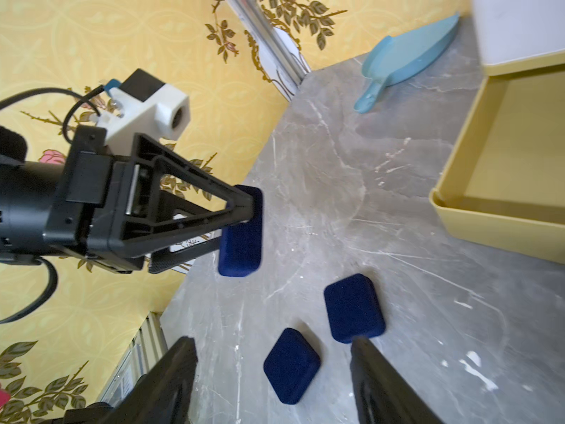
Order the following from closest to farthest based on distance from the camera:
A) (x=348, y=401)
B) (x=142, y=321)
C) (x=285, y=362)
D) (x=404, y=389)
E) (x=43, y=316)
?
(x=404, y=389)
(x=348, y=401)
(x=285, y=362)
(x=43, y=316)
(x=142, y=321)

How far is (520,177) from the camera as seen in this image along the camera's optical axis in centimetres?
23.8

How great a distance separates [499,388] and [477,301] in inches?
2.34

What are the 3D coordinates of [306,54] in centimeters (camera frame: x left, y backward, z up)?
(-6.1, -64.2, 39.0)

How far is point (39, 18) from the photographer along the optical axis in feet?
1.275

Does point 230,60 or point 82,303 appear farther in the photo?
point 230,60

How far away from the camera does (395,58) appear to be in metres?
0.440

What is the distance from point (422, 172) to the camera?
1.013 ft

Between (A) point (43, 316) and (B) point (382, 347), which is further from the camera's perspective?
(A) point (43, 316)

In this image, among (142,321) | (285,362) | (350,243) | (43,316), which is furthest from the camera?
(142,321)

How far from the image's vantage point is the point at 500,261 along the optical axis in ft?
0.727

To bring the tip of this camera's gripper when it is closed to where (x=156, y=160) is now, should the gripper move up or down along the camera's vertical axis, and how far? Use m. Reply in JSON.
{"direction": "up", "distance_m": 0.080}

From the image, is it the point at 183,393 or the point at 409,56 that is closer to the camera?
the point at 183,393

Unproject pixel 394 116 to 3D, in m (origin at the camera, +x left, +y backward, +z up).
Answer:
(-0.173, -0.382, 0.138)

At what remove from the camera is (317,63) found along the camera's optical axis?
2.124 ft

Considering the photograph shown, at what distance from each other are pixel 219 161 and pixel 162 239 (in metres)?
0.533

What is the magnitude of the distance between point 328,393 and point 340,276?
119mm

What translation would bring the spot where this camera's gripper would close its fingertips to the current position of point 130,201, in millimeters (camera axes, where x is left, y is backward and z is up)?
(76, -28, 57)

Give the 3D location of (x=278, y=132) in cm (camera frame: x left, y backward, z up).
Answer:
(1.3, -61.3, 19.1)

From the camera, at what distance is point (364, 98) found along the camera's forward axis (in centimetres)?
40.2

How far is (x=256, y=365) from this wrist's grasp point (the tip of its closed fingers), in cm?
27.1

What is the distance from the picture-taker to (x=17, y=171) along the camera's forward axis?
0.423ft

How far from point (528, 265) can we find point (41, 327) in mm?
776

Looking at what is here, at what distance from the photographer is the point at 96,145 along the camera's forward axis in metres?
0.128

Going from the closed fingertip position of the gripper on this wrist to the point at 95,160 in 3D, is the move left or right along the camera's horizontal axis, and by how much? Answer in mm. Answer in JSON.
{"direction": "left", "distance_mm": 97}

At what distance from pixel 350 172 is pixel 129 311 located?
1.944 ft
